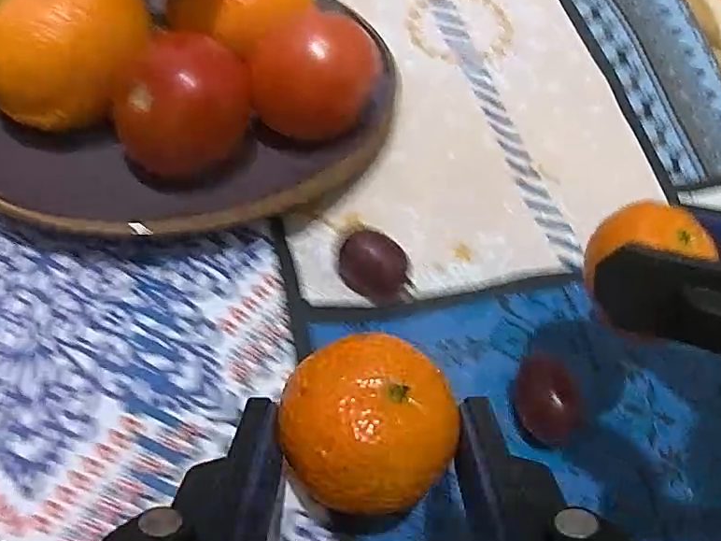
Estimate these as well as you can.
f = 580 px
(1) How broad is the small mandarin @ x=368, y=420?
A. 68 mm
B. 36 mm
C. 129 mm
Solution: B
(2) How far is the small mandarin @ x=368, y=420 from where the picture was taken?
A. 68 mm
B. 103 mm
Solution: B
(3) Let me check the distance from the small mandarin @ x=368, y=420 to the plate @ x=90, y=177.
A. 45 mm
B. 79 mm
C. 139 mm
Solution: C
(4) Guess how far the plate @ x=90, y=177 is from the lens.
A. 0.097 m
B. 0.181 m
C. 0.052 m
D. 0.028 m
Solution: B
